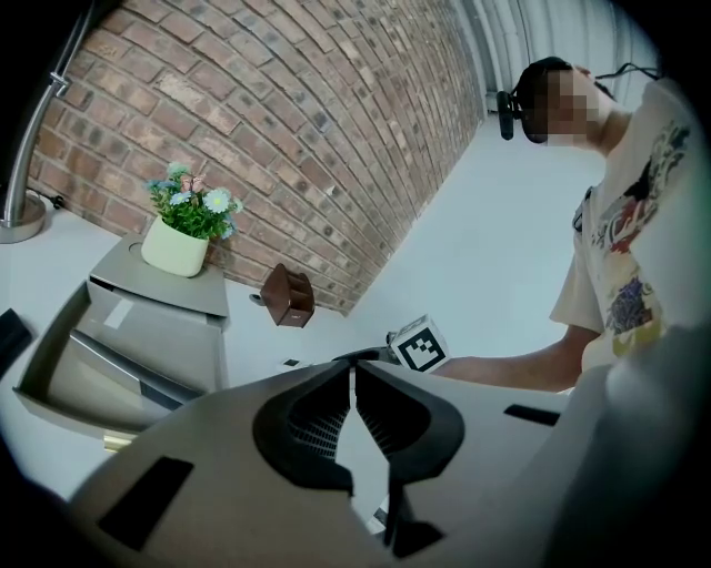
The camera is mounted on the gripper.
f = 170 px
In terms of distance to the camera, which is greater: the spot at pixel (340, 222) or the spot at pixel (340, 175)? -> spot at pixel (340, 222)
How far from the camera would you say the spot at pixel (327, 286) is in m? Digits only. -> 0.727
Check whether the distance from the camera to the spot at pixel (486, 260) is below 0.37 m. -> Nope
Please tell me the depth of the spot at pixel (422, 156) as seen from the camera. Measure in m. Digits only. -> 0.658
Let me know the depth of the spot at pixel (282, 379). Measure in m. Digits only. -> 0.070
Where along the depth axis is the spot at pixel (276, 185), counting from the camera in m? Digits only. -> 0.393
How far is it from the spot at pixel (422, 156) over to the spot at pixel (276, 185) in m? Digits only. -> 0.688
